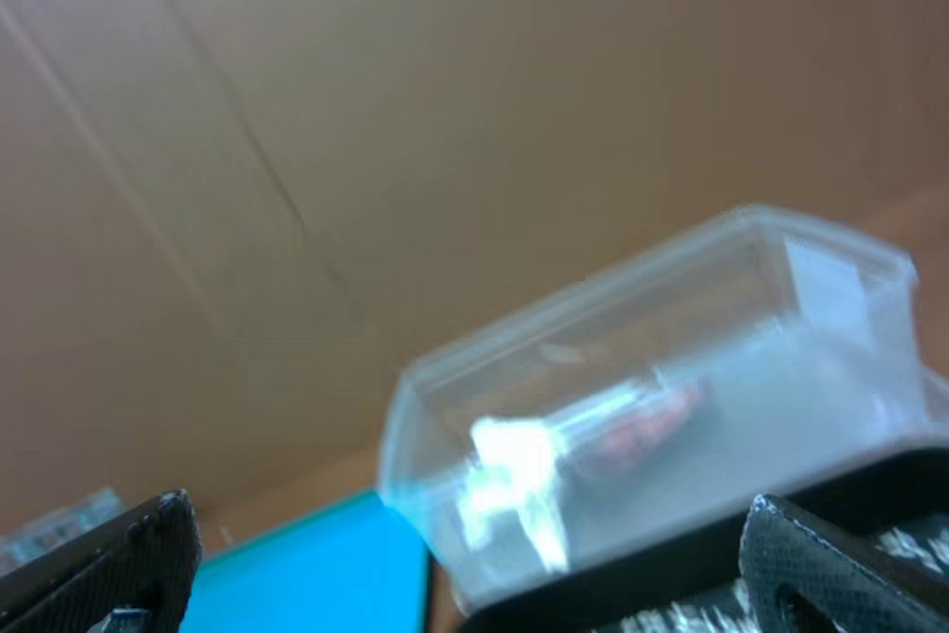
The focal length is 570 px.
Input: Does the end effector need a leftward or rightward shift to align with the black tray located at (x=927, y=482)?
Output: Right
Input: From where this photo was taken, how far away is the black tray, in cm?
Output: 26.3 cm
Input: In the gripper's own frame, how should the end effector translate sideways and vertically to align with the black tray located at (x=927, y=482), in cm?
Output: Right: 21.3 cm; down: 10.9 cm
